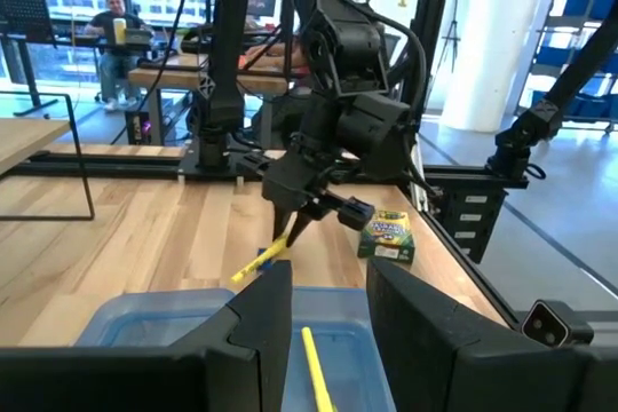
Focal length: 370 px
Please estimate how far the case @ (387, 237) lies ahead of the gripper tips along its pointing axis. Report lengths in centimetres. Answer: About 36.2 centimetres
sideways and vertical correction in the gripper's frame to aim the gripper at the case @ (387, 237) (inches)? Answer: Right 4.5 inches; down 5.9 inches
